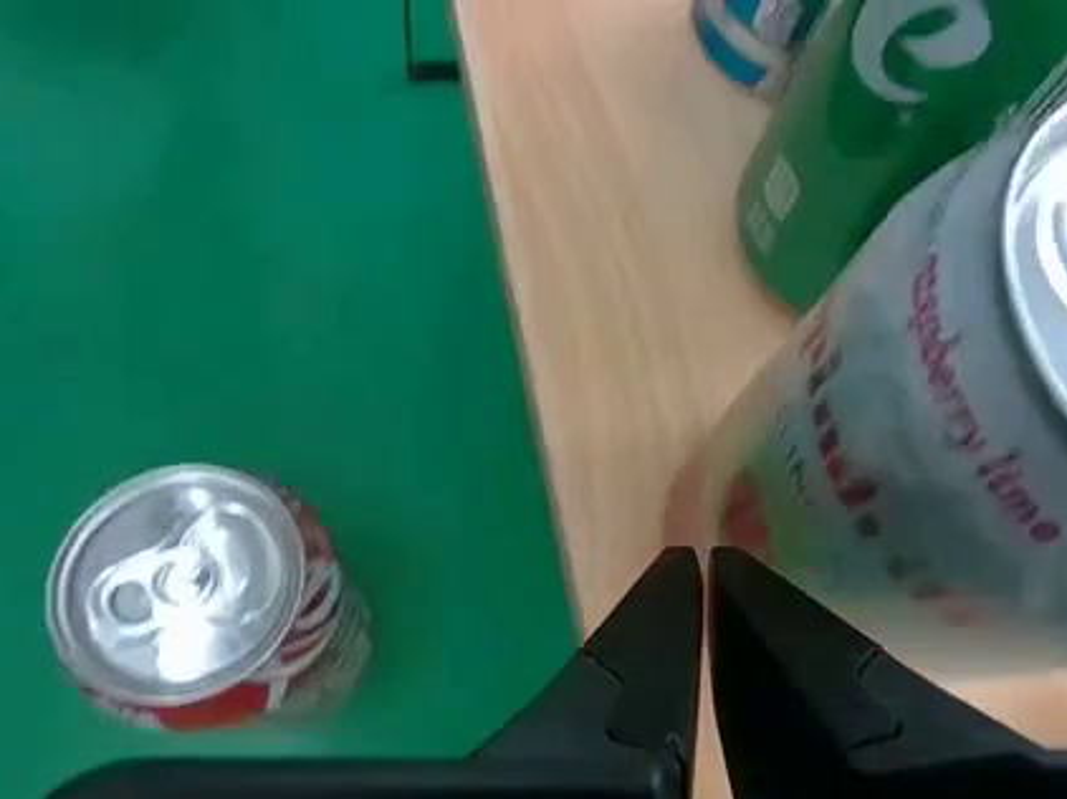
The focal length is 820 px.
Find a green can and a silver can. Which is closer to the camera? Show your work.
Green can: at (924, 72), depth ≈ 13.8 cm
Silver can: at (208, 623), depth ≈ 18.5 cm
Depths: 13.8 < 18.5
Closer to the camera: green can
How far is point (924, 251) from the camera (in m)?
0.090
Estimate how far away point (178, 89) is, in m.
0.361
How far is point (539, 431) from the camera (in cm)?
19.2
